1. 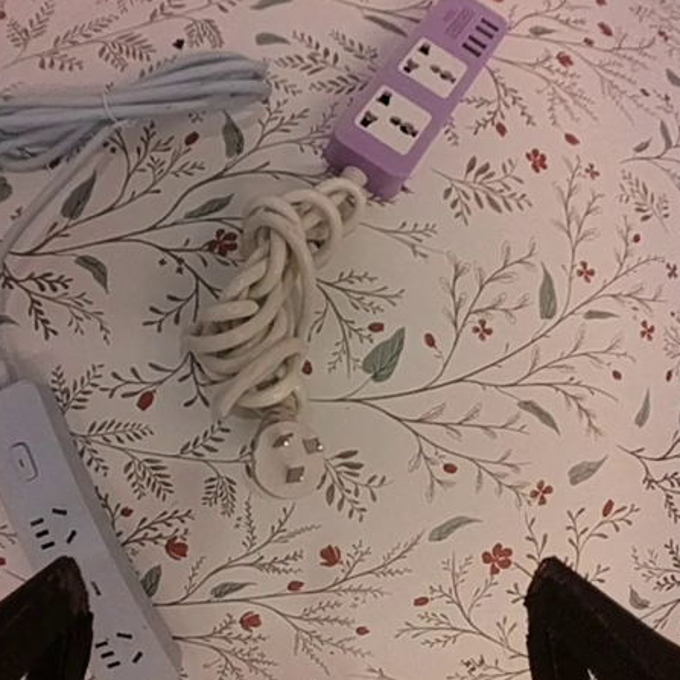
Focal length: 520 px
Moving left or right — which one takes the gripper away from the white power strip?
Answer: Right
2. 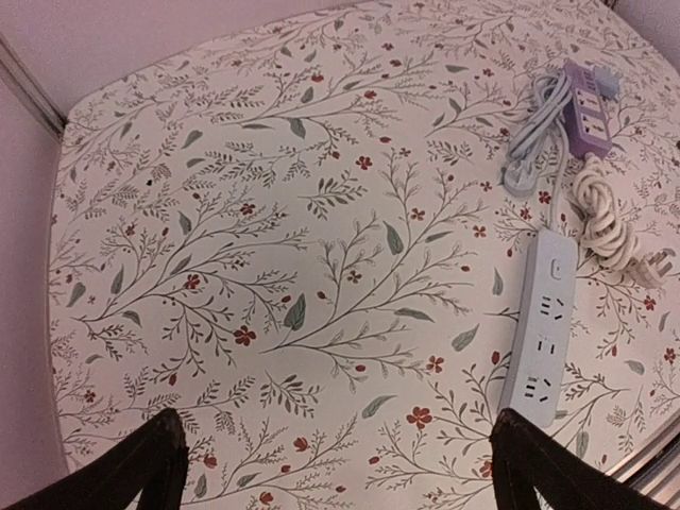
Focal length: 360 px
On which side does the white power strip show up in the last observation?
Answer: Right
